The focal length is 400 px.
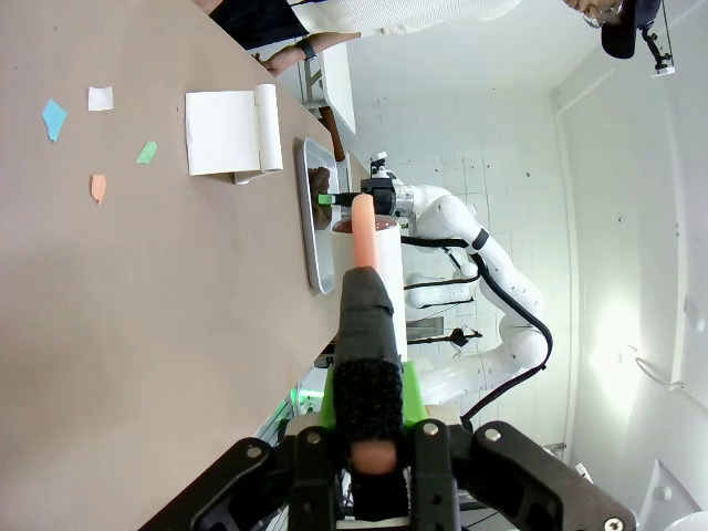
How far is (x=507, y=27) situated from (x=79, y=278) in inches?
125.37

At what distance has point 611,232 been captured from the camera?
106.85 inches

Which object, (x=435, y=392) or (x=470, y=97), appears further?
(x=470, y=97)

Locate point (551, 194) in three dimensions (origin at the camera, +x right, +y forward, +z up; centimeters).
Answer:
(193.1, 368.5, 93.4)

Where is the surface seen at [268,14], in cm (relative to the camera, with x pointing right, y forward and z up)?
(-18.9, 66.7, 54.9)

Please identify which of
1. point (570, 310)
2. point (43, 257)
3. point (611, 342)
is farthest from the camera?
point (570, 310)

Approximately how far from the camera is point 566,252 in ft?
12.146

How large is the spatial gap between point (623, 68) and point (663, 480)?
9.171 feet

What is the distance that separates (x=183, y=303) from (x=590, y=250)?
141.14 inches

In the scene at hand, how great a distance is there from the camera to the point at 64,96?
22.4 centimetres

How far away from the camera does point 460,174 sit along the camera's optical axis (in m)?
3.942

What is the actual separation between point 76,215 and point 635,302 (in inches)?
121.50

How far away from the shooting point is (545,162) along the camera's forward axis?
366.7 cm

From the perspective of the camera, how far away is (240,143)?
0.440m

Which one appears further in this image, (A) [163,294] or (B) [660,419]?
(B) [660,419]

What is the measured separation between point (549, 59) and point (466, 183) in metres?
1.544

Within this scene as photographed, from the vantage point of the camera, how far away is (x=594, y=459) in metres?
3.086

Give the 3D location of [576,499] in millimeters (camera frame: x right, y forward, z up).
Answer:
(48, 71, -47)

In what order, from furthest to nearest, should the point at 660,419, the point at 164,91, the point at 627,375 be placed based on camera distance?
the point at 627,375 > the point at 660,419 > the point at 164,91

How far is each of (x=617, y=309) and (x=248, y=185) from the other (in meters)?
3.064

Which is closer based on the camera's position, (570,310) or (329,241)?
(329,241)

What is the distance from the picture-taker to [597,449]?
3.045 meters

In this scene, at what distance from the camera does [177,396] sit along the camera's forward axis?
14.59 inches
